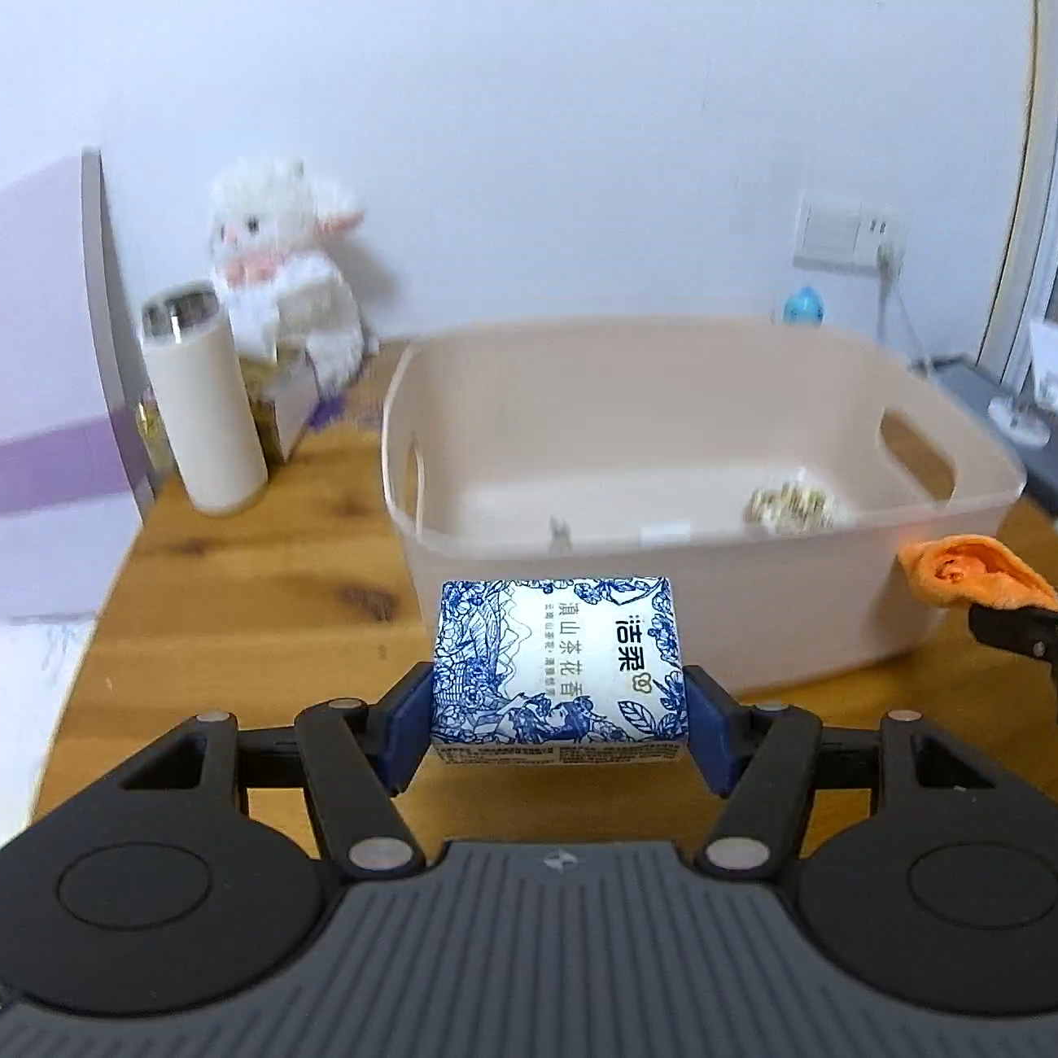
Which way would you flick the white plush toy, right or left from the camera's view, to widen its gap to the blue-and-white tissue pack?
Left.

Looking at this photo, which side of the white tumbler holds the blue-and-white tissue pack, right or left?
Right.

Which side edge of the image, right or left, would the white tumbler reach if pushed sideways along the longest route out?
Right.

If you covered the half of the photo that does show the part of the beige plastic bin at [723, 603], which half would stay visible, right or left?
Left.

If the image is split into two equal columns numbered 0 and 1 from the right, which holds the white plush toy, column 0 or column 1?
Column 1.

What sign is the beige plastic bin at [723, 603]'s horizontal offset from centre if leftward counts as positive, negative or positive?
Negative.

